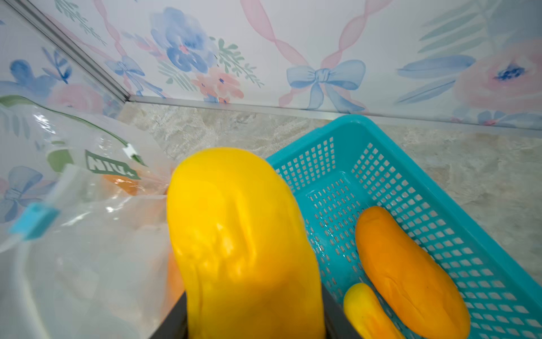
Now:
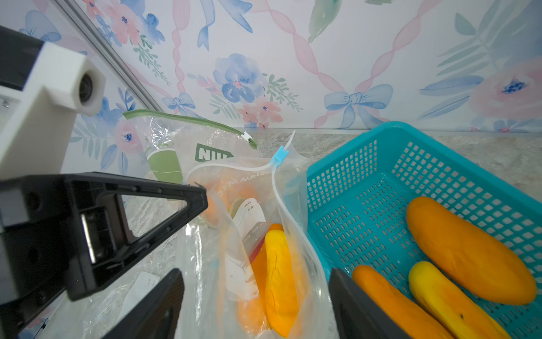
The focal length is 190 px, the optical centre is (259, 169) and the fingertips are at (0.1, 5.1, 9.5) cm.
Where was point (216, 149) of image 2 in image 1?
[108, 159]
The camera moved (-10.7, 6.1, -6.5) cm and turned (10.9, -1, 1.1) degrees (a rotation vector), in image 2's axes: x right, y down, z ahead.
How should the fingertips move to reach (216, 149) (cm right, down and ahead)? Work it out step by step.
Match in image 1: (108, 159)
Lens distortion: small
Without the rotation = (108, 159) rotated by (-10.9, 1, -1.1) degrees = (112, 198)
Shift in x = 112 - 216 = -104 px
Pixels from centre = 112 - 259 = -147 px
Depth = (focal length * move right - pixels from centre * move ahead) / shift = (190 * (-10.7) - (-147) * (-6.5)) / (-104) = (-2033 - 955.5) / (-104) = -2988.5 / (-104) = 28.7 cm
Right of the camera ≈ -6.4 cm
Down from the camera ≈ -2.8 cm
Offset = (right, down, depth) - fingertips = (-6.4, -2.8, 28.7) - (0.1, 5.1, 9.5) = (-6.5, -7.9, 19.2) cm
Between the fingers? no
